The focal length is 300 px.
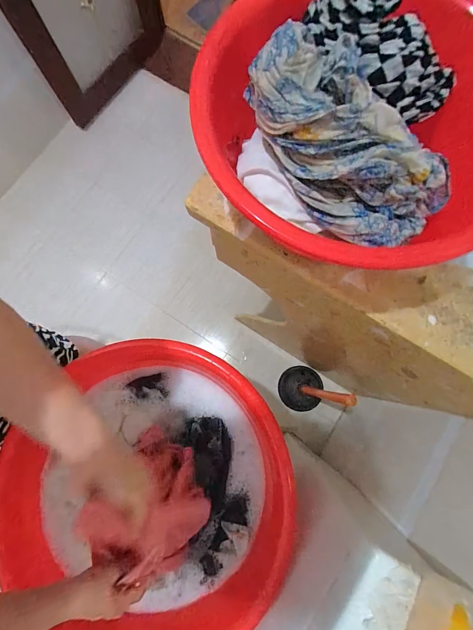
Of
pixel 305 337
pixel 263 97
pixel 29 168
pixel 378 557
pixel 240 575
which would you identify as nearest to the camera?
pixel 263 97

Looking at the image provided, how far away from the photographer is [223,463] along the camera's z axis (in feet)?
1.96

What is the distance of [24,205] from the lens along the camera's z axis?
1.28 meters

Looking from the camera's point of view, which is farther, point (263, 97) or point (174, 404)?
point (174, 404)

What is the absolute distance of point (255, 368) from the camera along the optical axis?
3.628 ft

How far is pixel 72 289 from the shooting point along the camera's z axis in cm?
126.7

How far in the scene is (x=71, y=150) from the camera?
1.28 metres

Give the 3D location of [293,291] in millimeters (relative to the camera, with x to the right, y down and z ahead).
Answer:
(95, -39, 497)

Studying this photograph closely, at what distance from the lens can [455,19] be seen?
0.914 ft

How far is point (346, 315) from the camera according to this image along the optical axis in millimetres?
453

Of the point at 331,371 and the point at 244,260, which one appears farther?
the point at 331,371

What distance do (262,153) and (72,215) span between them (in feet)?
4.18

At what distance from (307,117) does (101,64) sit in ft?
4.75

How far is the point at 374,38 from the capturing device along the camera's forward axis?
0.27 m

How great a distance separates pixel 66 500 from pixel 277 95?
749 mm

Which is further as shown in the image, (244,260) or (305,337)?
(305,337)

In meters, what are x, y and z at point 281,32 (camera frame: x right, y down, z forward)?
(0.035, -0.222, 0.232)

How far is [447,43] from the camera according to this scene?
11.66 inches

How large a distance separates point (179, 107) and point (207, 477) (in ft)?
4.49

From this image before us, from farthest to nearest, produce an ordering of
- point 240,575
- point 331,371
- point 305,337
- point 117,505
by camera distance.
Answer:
1. point 331,371
2. point 305,337
3. point 240,575
4. point 117,505

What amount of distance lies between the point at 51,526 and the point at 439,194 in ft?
2.68

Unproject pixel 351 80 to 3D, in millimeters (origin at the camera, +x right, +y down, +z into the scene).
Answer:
(93, -190, 240)

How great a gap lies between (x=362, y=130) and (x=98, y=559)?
0.61m
